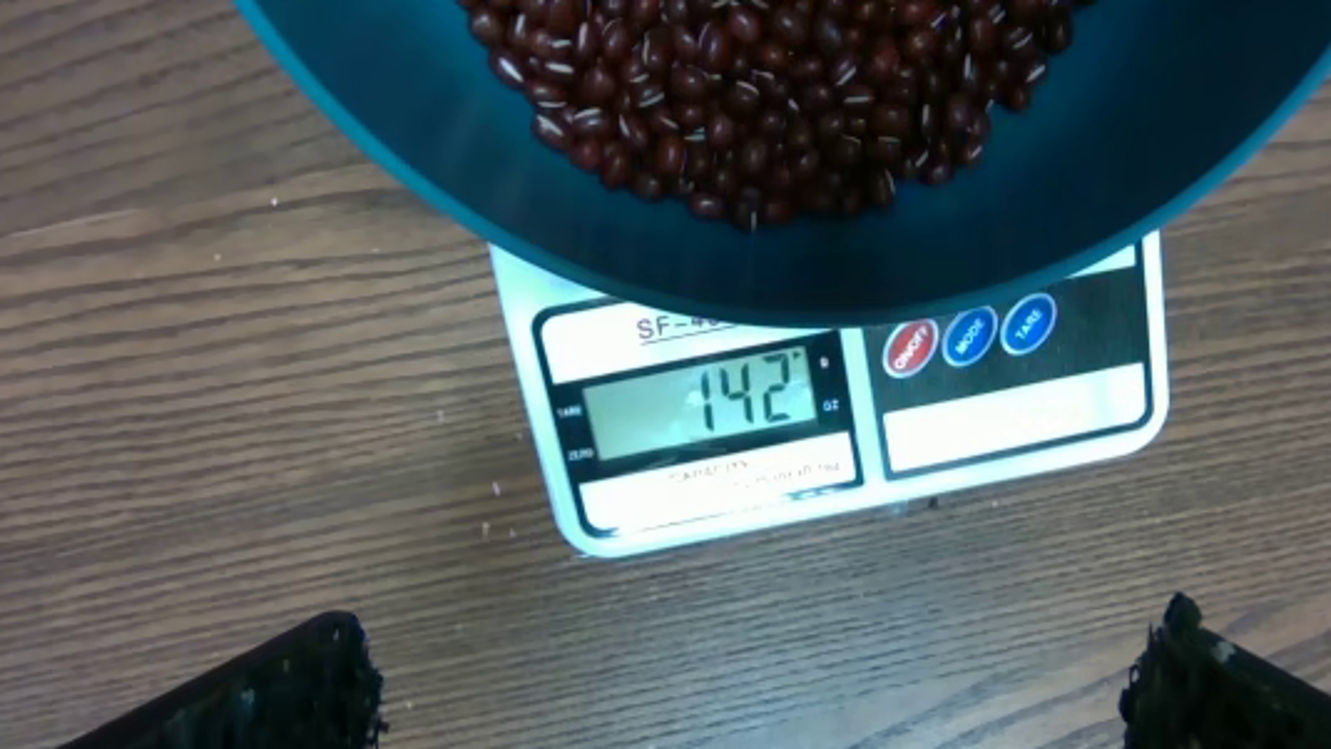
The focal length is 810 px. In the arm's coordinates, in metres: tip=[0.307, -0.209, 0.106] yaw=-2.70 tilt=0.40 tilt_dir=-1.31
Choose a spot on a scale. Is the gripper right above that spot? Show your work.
Scale: pixel (722, 431)
Spot straight below the gripper: (736, 489)
Gap right in the picture ≈ -0.003 m
Gap up in the picture ≈ 0.015 m
Picture right, in the arm's axes = (cos(yaw), sin(yaw)) = (cos(-2.70), sin(-2.70)) = (-0.904, -0.427)
Picture up, in the arm's axes = (-sin(yaw), cos(yaw)) = (0.427, -0.904)
Move = gap right × picture right + gap up × picture up = -0.003 × (-0.904, -0.427) + 0.015 × (0.427, -0.904) = (0.009, -0.012) m
Goal = tip + move = (0.307, -0.209) + (0.009, -0.012) = (0.316, -0.221) m
Distance to move = √(0.009² + (-0.012)²) = 0.015 m
Lined up (within 0.02 m)? 0.015 < 0.02, so yes
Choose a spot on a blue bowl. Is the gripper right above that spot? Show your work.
Blue bowl: pixel (1225, 21)
Spot straight below the gripper: (736, 489)
Gap right in the picture ≈ 0.073 m
Gap up in the picture ≈ 0.088 m
Picture right, in the arm's axes = (cos(yaw), sin(yaw)) = (cos(-2.70), sin(-2.70)) = (-0.904, -0.427)
Picture up, in the arm's axes = (-sin(yaw), cos(yaw)) = (0.427, -0.904)
Move = gap right × picture right + gap up × picture up = 0.073 × (-0.904, -0.427) + 0.088 × (0.427, -0.904) = (-0.028, -0.111) m
Goal = tip + move = (0.307, -0.209) + (-0.028, -0.111) = (0.279, -0.320) m
Distance to move = √((-0.028)² + (-0.111)²) = 0.114 m
Lined up (within 0.02 m)? 0.114 ≥ 0.02, so no
